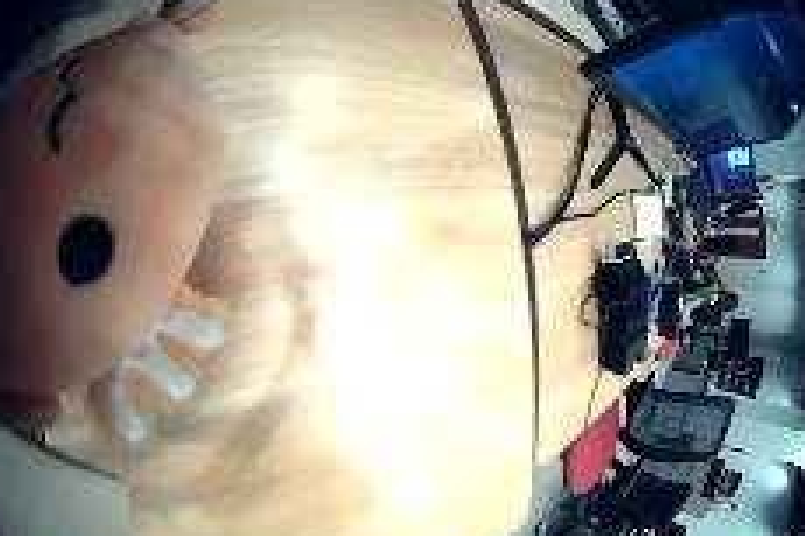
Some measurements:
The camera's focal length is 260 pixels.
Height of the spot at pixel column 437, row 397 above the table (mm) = 0
